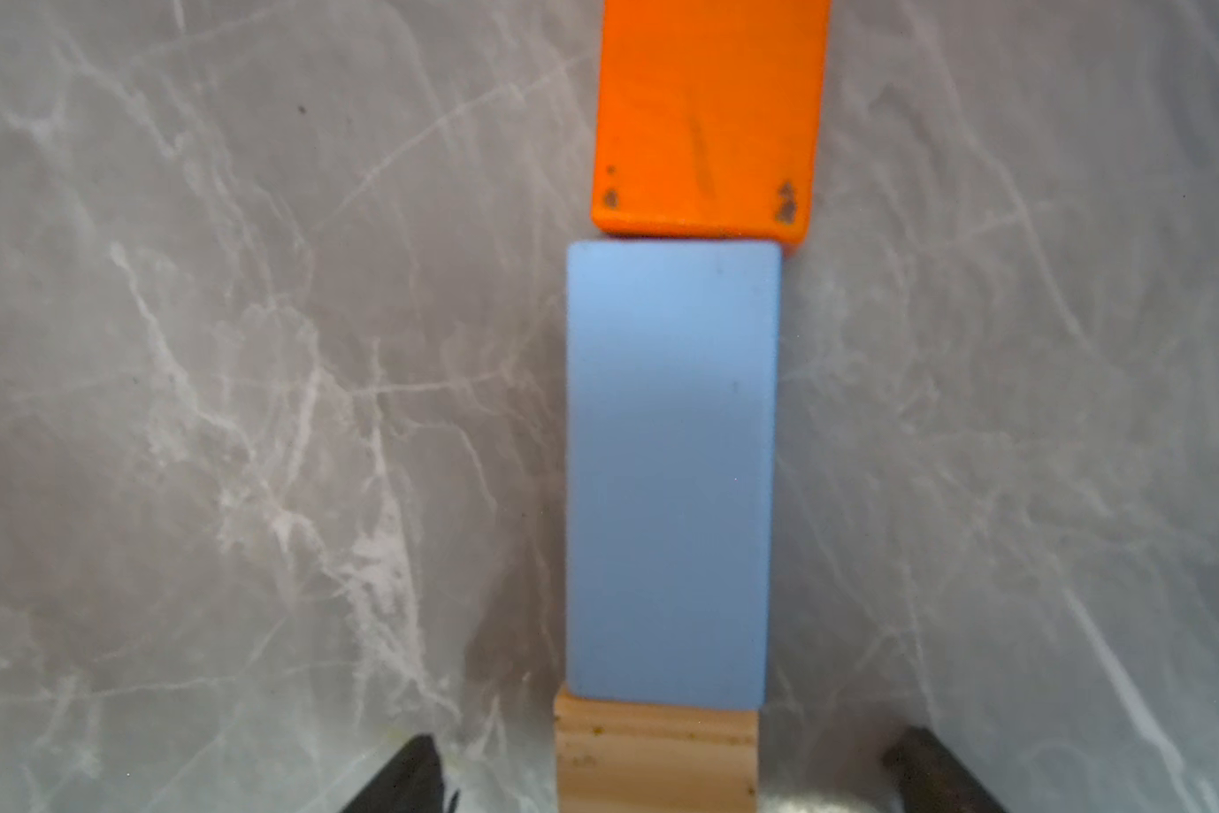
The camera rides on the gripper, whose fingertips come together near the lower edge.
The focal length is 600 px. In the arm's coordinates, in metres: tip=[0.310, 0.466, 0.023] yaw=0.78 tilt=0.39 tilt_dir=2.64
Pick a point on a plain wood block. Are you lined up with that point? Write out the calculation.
Plain wood block: pixel (653, 766)
Spot straight below the gripper: (677, 767)
Error right in the image: about -0.003 m
Error up in the image: about 0.006 m
Image right, in the arm's axes = (cos(yaw), sin(yaw)) = (cos(0.78), sin(0.78)) = (0.711, 0.703)
Image up, in the arm's axes = (-sin(yaw), cos(yaw)) = (-0.703, 0.711)
Move = error right * image right + error up * image up = -0.003 * (0.711, 0.703) + 0.006 * (-0.703, 0.711) = (-0.006, 0.002) m
New position = tip + move = (0.310, 0.466) + (-0.006, 0.002) = (0.304, 0.468) m
Distance to move = sqrt((-0.006)^2 + 0.002^2) = 0.006 m
Lined up (within 0.02 m)? 0.006 < 0.02, so yes
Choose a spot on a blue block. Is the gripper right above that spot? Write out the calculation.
Blue block: pixel (670, 305)
Spot straight below the gripper: (677, 767)
Error right in the image: about 0.000 m
Error up in the image: about 0.066 m
Image right, in the arm's axes = (cos(yaw), sin(yaw)) = (cos(0.78), sin(0.78)) = (0.711, 0.703)
Image up, in the arm's axes = (-sin(yaw), cos(yaw)) = (-0.703, 0.711)
Move = error right * image right + error up * image up = 0.000 * (0.711, 0.703) + 0.066 * (-0.703, 0.711) = (-0.046, 0.047) m
New position = tip + move = (0.310, 0.466) + (-0.046, 0.047) = (0.264, 0.513) m
Distance to move = sqrt((-0.046)^2 + 0.047^2) = 0.066 m
Lined up (within 0.02 m)? 0.066 >= 0.02, so no
